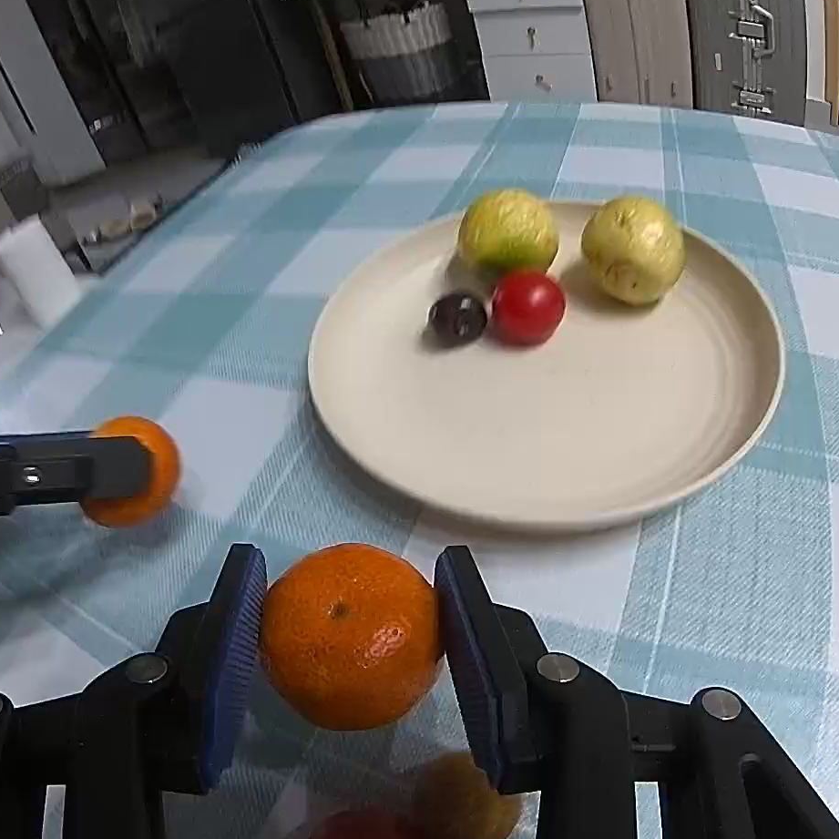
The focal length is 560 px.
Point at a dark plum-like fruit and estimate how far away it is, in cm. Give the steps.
Pixel: (461, 317)
Opposite edges: (430, 327), (486, 308)
Span in the image = sqrt((486 - 430)^2 + (327 - 308)^2) = 59 px
Physical span ≈ 2.6 cm
Distance from the camera = focal length * physical span / span in the image = 560 * 2.6 / 59 = 24.7 cm
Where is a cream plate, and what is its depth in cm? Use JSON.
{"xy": [593, 427], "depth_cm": 19.7}
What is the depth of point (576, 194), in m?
0.32
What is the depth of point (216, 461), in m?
0.24
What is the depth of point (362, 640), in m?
0.10
